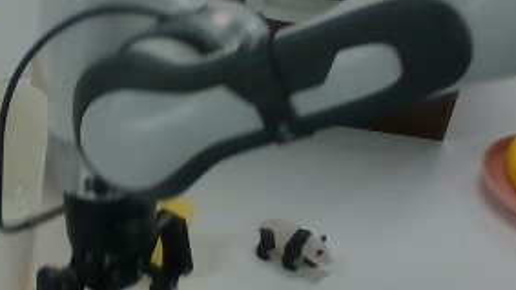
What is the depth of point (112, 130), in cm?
69.0
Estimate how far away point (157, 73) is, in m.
0.68
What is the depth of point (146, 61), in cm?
69.1
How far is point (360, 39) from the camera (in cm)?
62.0
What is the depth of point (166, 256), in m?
0.97
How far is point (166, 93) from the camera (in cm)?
67.5
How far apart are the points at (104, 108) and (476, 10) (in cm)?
22.6
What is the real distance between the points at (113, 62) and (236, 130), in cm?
8.9
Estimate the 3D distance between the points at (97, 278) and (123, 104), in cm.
24.9
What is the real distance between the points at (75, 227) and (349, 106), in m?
0.30
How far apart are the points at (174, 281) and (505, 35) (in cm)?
42.1
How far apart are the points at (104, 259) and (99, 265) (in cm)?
0.6
